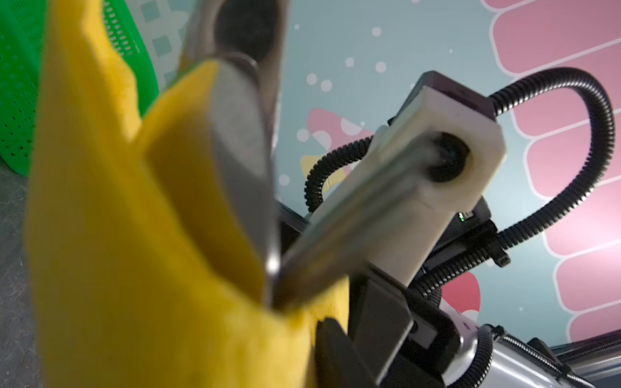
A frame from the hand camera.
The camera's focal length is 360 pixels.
<question>Tell me which of the spot at x=376, y=353 and the spot at x=174, y=16 sits nearer to the lens.</question>
<answer>The spot at x=376, y=353.</answer>
<question>Please report the distance between the lens and the spot at x=527, y=129.</question>
<answer>678 mm.</answer>
<question>How far is the spot at x=527, y=129 from the spot at x=423, y=66?</question>
<answer>202 mm.</answer>
<question>quick q: the spot at x=578, y=241 under 1400 mm from the cam?</question>
<answer>Yes.</answer>
